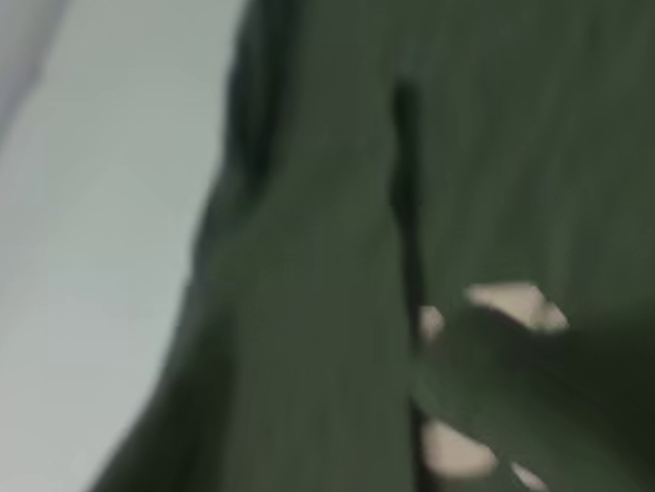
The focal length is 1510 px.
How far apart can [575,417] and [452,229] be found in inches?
5.02

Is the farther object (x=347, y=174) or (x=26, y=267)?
(x=26, y=267)

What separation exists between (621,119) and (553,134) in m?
0.028

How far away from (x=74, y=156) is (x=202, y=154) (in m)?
0.180

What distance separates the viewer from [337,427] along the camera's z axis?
0.447 meters

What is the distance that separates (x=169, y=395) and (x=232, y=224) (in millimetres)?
74

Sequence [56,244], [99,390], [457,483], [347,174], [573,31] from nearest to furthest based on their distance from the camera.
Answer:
1. [457,483]
2. [573,31]
3. [347,174]
4. [99,390]
5. [56,244]

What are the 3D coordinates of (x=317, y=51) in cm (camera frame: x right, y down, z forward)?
(-0.4, -7.7, 60.0)

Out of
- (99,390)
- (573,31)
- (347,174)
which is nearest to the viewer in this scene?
(573,31)

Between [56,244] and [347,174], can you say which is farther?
[56,244]

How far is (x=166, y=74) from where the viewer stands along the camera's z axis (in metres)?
0.753

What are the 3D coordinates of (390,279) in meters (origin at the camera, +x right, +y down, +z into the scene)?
(0.019, 0.010, 0.461)

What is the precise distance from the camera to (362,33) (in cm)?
57.3

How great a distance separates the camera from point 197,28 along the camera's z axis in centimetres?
74.9

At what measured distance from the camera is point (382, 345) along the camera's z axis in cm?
44.7

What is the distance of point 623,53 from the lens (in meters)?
0.415

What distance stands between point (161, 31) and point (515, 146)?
0.393 meters

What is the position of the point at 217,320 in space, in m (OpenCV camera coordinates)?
(-0.039, 0.026, 0.543)

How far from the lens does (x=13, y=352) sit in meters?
0.752

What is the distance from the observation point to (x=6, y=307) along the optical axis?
2.604 ft

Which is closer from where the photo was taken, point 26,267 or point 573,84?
point 573,84

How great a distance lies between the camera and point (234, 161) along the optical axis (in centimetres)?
58.7
